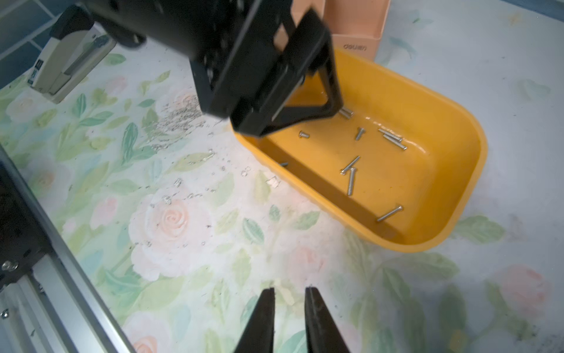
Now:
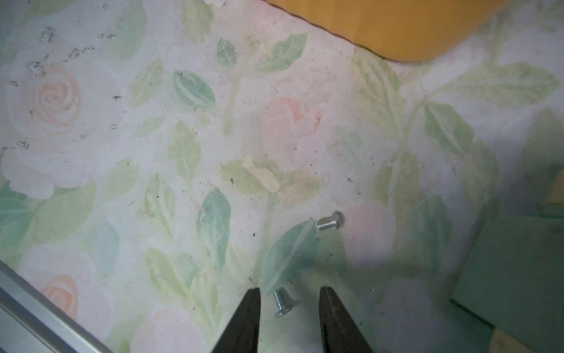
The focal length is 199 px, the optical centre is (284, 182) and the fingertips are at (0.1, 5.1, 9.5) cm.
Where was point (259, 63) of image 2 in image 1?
[292, 223]
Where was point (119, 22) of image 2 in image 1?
[219, 184]
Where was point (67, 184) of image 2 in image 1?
[167, 274]
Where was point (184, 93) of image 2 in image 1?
[247, 232]
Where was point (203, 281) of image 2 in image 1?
out of view
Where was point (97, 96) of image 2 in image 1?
[197, 223]
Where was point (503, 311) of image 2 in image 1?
out of view
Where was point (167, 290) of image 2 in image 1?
out of view
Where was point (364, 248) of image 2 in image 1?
out of view
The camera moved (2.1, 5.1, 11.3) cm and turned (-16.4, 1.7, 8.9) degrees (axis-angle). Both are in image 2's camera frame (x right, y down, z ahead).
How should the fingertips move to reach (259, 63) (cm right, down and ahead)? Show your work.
Same point in image 1: (292, 223)
Lens distortion: small, but non-square pixels can throw off triangulation
Depth by eye ≈ 13.8 cm
Right of the camera ≈ -1.7 cm
Down from the camera ≈ -7.7 cm
Offset = (right, down, depth) - fingertips = (-1.7, -7.7, 13.8) - (0.1, 5.1, 9.5) = (-1.8, -12.8, 4.3) cm
If I closed now, would that point be between the fingertips? no
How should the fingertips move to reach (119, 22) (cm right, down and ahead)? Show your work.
Same point in image 1: (219, 184)
Lens distortion: small, but non-square pixels can throw off triangulation
Depth by eye ≈ 14.7 cm
Right of the camera ≈ -12.3 cm
Down from the camera ≈ -11.1 cm
Offset = (right, down, depth) - fingertips = (-12.3, -11.1, 14.7) - (0.1, 5.1, 9.5) = (-12.4, -16.2, 5.2) cm
If I closed now, would that point be between the fingertips? no
